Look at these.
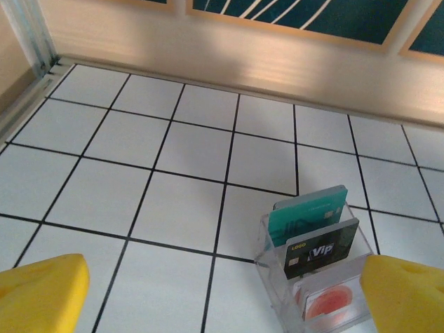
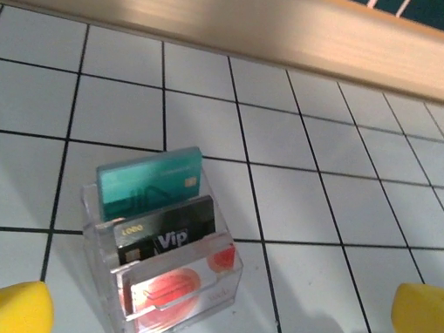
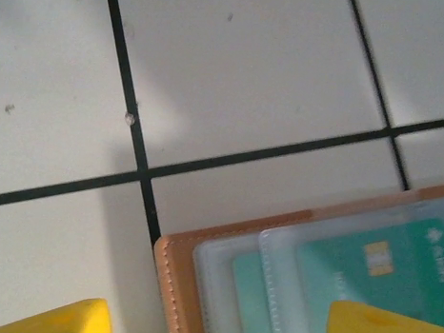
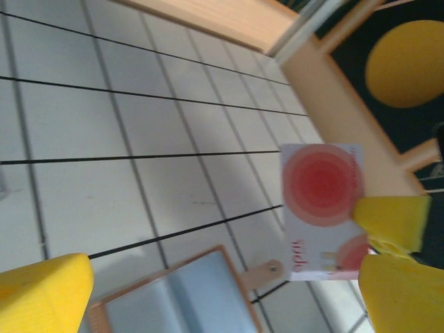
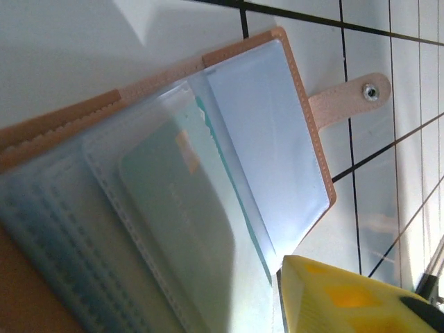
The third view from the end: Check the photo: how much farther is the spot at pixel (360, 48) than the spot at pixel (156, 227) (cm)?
3.1 centimeters
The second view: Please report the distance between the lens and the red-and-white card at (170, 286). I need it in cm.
24.8 centimeters
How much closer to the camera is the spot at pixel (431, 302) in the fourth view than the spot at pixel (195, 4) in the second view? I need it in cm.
42.8 centimeters
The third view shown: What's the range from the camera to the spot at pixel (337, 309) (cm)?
8.8 centimeters
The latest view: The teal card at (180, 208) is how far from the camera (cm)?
9.3 centimeters
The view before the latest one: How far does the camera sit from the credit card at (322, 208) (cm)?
17.1 centimeters
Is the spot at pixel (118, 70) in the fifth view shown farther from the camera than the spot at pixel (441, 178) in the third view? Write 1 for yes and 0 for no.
0
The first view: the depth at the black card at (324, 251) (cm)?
28.4 centimeters
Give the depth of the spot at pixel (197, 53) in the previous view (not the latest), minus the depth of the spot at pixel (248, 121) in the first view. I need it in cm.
6.9 centimeters
